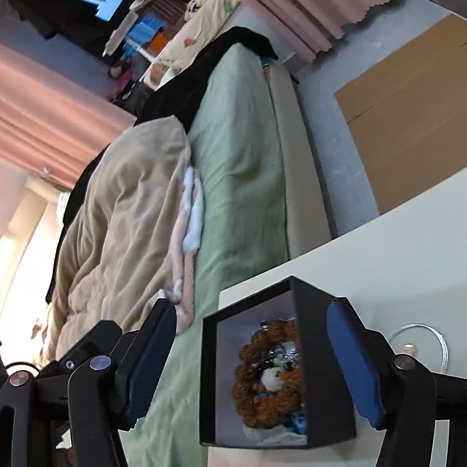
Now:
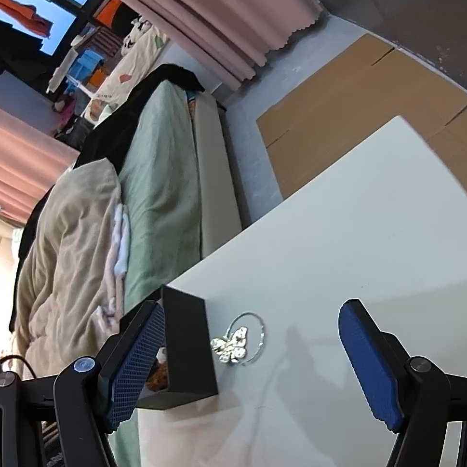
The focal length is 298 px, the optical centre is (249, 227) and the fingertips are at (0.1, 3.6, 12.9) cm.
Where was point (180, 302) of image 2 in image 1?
[311, 300]
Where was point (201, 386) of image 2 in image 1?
[337, 428]
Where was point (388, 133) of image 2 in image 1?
out of view
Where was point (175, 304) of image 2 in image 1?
[306, 303]
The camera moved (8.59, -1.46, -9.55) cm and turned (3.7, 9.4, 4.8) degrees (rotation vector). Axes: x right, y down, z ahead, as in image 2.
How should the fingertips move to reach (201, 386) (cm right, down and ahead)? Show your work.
Match in image 1: (337, 428)
Lens distortion: too large to triangulate
Depth ≈ 24.1 cm
Right of the camera ≈ -4.4 cm
Down from the camera ≈ 14.4 cm
From the fingertips = (right, down, depth) - fingertips = (-4.4, 14.4, 24.1) - (0.1, 3.6, 12.9) = (-4.5, 10.8, 11.2) cm
Is that point where the fingertips would close? no
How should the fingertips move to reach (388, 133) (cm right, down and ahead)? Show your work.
Match in image 1: out of view, so can't triangulate
Depth ≈ 22.9 cm
Right of the camera ≈ 12.1 cm
Down from the camera ≈ -8.2 cm
From the fingertips = (right, down, depth) - fingertips = (12.1, -8.2, 22.9) - (0.1, 3.6, 12.9) = (12.0, -11.8, 10.0) cm
Is that point where the fingertips would close? no
